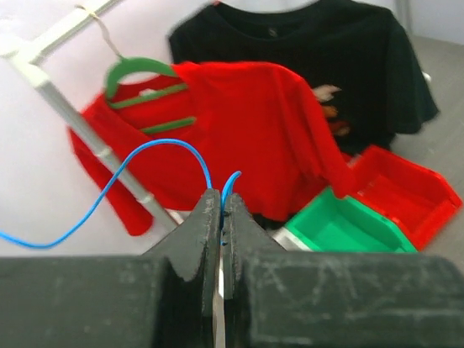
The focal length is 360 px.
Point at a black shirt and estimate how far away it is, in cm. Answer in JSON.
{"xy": [338, 39], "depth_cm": 56.1}
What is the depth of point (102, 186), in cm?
71.6
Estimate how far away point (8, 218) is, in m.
0.697
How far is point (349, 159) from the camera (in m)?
0.776
